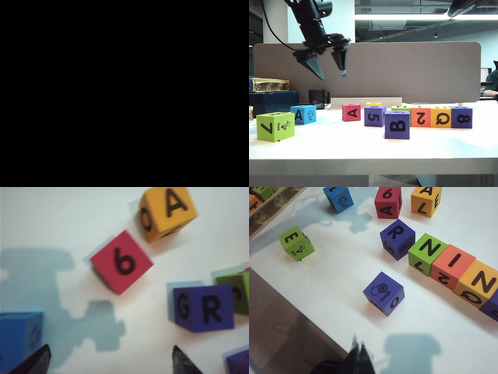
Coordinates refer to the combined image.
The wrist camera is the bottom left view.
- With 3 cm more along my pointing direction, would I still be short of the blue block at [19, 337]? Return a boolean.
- True
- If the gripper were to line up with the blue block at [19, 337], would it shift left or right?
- Left
